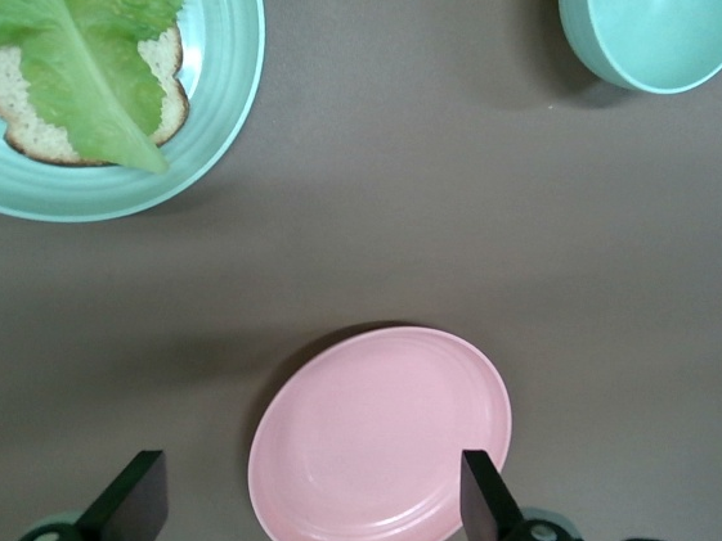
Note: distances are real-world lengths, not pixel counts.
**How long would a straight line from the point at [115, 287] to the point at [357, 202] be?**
Roughly 157 mm.

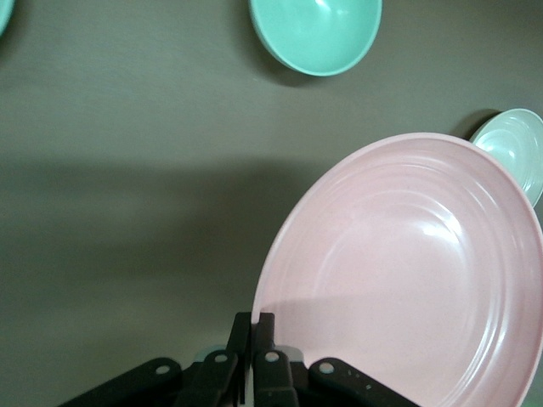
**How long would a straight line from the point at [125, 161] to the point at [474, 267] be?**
Roughly 309 mm.

